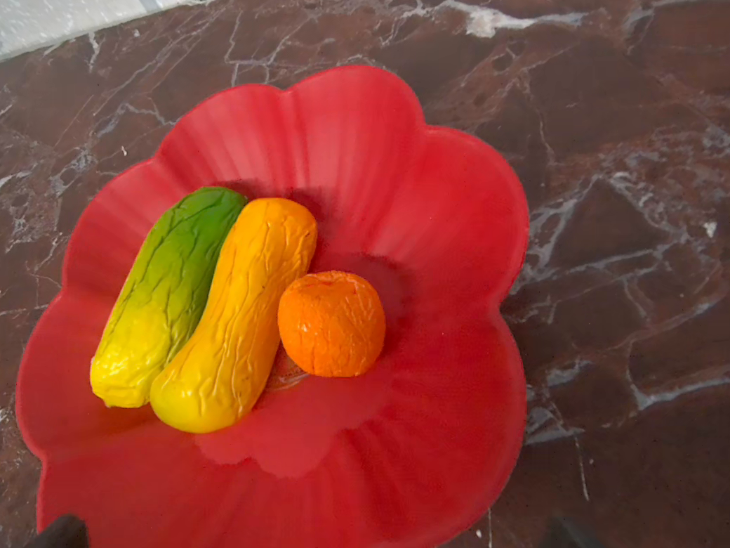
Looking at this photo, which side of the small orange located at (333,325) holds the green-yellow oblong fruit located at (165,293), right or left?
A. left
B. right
A
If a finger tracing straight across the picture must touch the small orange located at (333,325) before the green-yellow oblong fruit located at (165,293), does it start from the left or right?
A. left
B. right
B
